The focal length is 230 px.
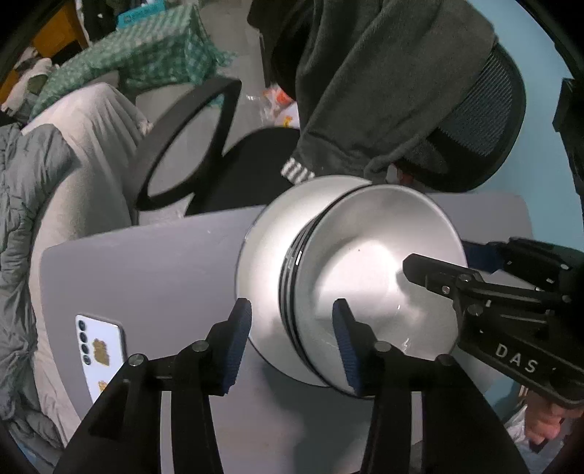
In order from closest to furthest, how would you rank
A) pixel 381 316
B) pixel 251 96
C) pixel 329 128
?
pixel 381 316, pixel 329 128, pixel 251 96

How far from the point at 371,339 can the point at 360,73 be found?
36.3cm

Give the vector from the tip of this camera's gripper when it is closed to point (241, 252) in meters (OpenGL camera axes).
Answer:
(-0.034, 0.031, -0.021)

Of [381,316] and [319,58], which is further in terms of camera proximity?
[319,58]

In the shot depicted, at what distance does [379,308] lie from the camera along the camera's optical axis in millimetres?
137

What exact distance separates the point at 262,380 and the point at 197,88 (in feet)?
1.364

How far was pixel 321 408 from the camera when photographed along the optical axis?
0.189m

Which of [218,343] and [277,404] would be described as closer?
[218,343]

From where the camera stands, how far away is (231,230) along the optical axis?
0.194 meters

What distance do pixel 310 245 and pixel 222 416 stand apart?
0.209 m

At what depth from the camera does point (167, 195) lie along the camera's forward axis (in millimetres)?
331

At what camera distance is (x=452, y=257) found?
0.107 meters

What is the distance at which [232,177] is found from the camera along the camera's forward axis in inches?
16.17

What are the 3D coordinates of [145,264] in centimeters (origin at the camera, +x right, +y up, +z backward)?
(-13.6, -1.7, -17.7)

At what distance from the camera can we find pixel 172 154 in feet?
2.758

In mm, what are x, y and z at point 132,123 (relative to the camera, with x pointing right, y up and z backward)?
(-677, 526, -668)

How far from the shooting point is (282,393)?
0.607 ft

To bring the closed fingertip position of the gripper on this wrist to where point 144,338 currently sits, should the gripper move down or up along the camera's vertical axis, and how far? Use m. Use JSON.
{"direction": "down", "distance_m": 0.055}

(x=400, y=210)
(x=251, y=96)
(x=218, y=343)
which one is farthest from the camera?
(x=251, y=96)

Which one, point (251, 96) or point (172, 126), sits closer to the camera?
point (172, 126)

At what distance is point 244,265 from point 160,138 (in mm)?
247

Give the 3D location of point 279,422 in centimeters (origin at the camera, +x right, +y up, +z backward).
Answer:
(-1.2, -18.4, -17.9)

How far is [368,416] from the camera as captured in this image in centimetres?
19.3

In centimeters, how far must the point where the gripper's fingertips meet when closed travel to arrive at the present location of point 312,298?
1.3

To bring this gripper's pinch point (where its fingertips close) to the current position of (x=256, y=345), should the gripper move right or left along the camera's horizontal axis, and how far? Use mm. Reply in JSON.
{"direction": "left", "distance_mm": 24}

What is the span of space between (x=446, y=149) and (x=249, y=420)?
0.504 metres

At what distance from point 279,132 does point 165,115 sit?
25.1 centimetres
